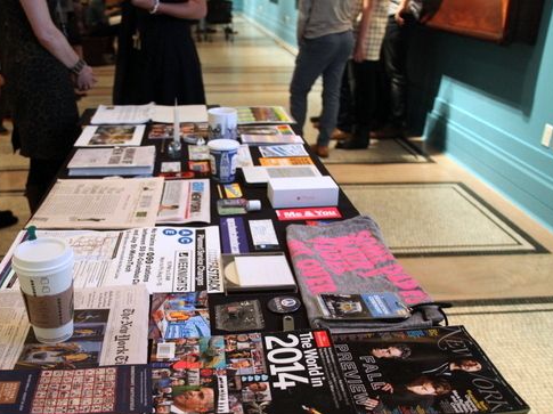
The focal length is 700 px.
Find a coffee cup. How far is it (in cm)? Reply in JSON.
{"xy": [47, 286], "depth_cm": 95.4}
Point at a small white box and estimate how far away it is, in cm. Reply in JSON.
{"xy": [302, 192], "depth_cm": 141.3}
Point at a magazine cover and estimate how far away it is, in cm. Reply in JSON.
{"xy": [247, 384], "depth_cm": 94.0}
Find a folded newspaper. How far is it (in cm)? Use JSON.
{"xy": [19, 347], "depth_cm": 100.7}
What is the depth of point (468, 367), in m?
0.95
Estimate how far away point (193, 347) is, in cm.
101.0
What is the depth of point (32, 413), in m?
0.90
